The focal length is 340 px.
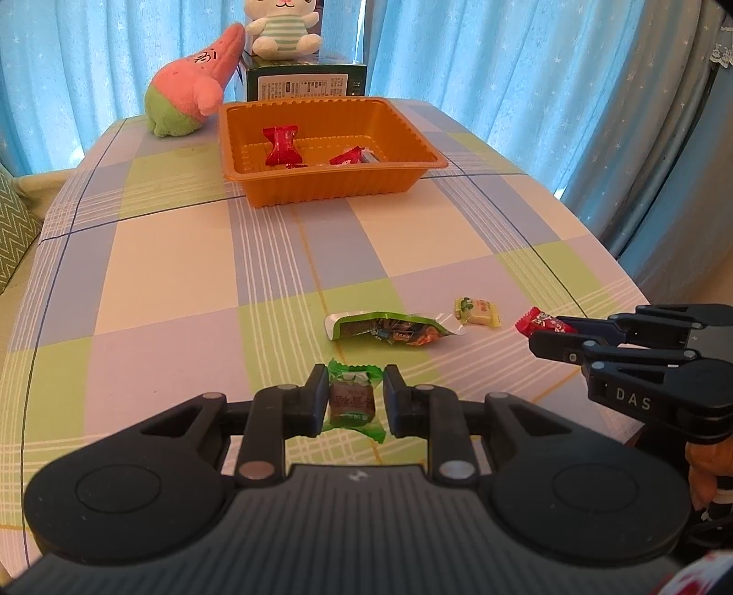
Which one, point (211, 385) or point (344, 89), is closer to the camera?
point (211, 385)

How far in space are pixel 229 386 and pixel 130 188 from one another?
1.113ft

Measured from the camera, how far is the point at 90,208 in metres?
0.35

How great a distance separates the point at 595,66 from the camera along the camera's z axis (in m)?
0.68

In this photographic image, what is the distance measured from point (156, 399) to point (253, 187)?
0.24 metres

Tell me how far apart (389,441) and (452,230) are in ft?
0.90

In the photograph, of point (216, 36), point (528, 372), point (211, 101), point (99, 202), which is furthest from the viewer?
point (216, 36)

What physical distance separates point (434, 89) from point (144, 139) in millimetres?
736

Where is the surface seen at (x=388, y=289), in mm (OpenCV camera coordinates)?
(29, 0, 330)

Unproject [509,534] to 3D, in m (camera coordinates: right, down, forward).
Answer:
(0.025, 0.040, 0.041)

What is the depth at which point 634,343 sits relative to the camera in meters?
0.17

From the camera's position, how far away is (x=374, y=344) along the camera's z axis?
0.28 m

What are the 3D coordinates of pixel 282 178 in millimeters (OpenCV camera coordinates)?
(-81, -120, 350)

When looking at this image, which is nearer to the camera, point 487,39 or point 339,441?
point 339,441

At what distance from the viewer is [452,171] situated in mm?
517

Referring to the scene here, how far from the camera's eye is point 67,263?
28.9 cm

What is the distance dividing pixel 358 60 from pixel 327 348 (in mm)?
736

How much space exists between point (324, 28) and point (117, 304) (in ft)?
2.36

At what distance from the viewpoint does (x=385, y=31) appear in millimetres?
695

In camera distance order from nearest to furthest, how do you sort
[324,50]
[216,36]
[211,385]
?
[211,385], [324,50], [216,36]

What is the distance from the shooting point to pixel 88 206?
354 millimetres

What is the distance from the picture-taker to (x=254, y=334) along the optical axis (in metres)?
0.28

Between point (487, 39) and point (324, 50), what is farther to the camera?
point (487, 39)
